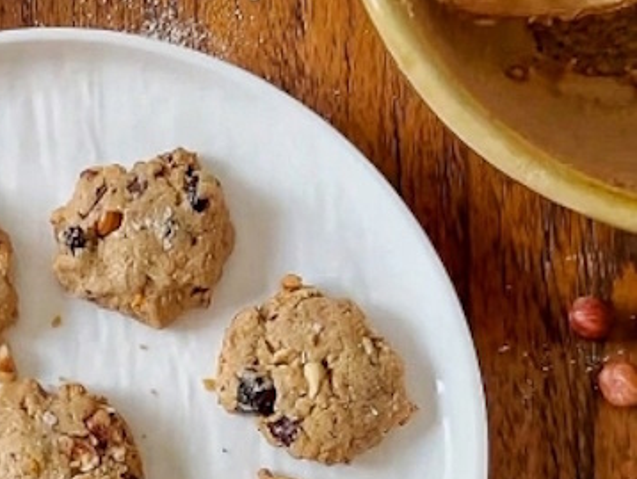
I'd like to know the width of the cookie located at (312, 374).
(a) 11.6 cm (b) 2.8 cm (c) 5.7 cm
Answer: c
